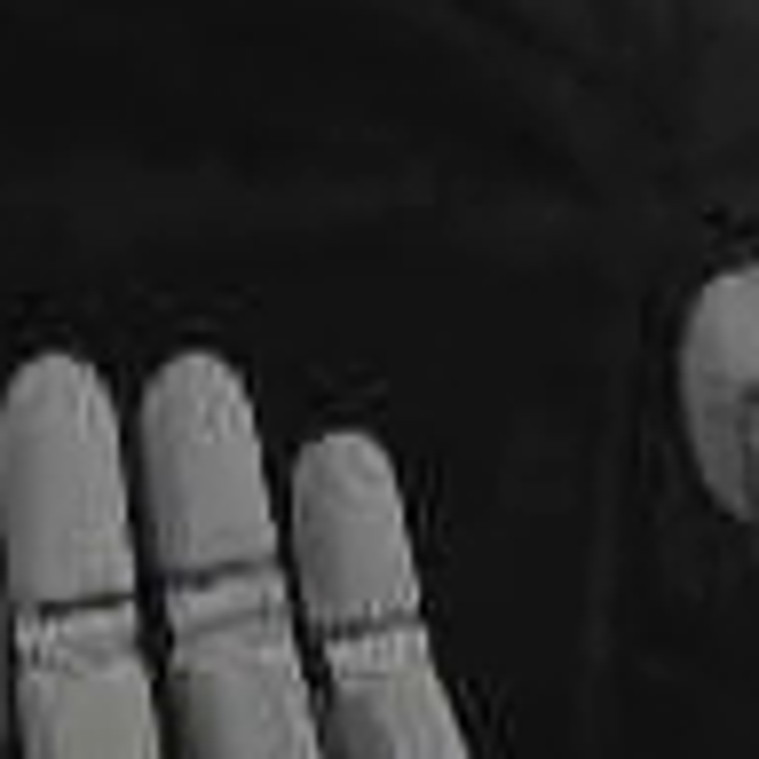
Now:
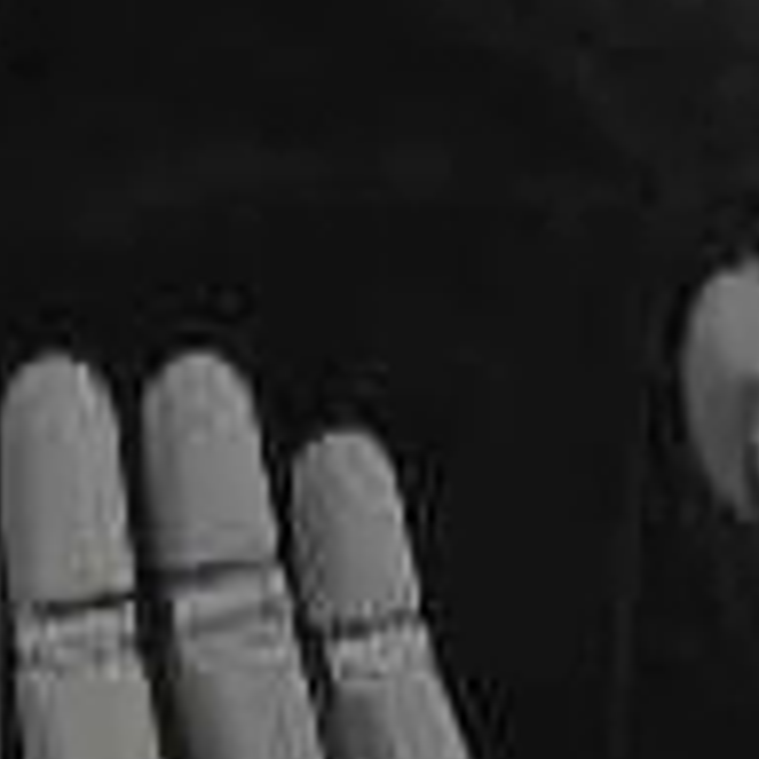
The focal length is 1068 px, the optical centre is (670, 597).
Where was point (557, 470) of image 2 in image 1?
[536, 491]
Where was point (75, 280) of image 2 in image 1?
[71, 283]
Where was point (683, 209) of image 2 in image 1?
[668, 226]
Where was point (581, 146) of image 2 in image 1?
[558, 166]
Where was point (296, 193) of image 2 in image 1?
[274, 216]
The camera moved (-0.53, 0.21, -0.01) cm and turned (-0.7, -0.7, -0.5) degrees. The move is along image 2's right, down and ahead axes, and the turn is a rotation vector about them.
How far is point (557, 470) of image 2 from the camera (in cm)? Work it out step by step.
Same point in image 1: (536, 491)
Lens distortion: too large to triangulate
Depth by eye ≈ 82.8 cm
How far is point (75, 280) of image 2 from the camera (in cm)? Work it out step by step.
Same point in image 1: (71, 283)
Lens distortion: too large to triangulate
Depth by eye ≈ 74.2 cm
